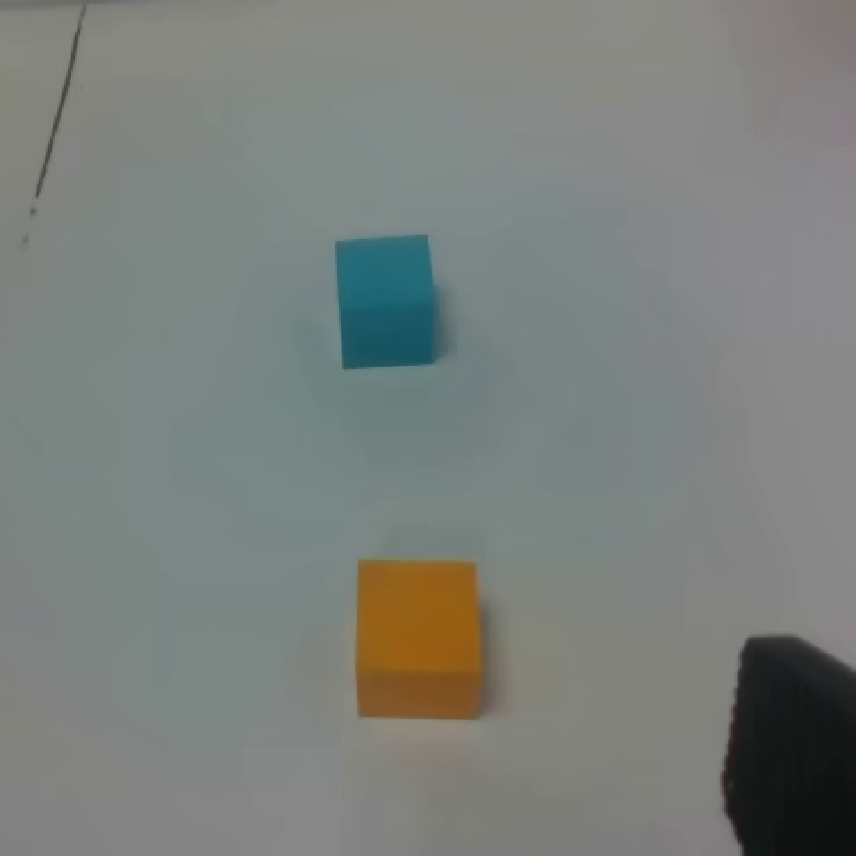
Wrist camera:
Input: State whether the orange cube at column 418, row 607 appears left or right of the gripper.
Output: right
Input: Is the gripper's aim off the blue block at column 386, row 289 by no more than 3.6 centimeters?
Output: no
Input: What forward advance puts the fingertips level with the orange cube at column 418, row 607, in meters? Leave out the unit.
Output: 0.203
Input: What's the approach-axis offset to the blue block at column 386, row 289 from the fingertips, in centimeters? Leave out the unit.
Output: 33.5
